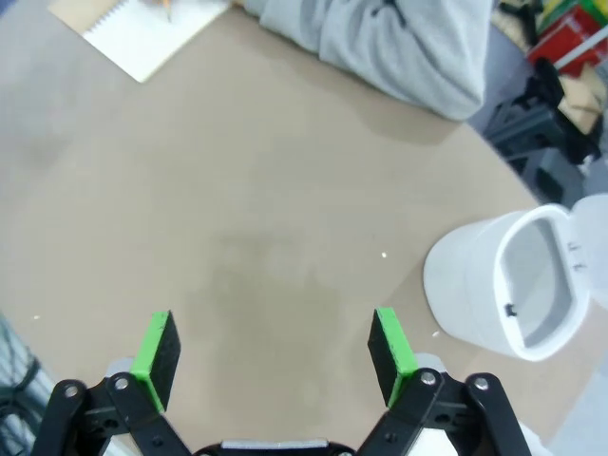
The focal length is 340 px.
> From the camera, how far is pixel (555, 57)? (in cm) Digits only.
132.5
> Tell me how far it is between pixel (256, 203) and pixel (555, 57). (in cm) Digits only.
194.2
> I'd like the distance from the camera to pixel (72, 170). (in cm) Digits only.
34.1
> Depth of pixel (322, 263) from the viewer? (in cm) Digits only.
36.5
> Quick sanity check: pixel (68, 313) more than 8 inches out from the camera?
yes
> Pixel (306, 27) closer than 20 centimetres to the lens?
no
